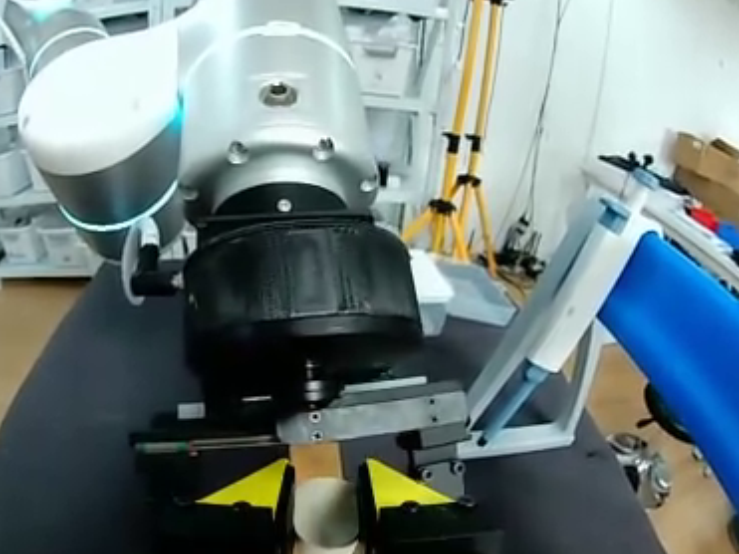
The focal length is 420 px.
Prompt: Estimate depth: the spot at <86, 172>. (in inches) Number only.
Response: 7.5

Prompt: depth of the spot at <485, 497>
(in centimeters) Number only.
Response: 34.3

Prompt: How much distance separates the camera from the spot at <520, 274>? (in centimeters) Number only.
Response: 254.1

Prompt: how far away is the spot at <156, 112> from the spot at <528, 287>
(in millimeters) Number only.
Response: 2469

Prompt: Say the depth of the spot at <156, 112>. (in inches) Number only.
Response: 7.7

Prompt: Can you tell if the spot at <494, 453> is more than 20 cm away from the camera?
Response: Yes.

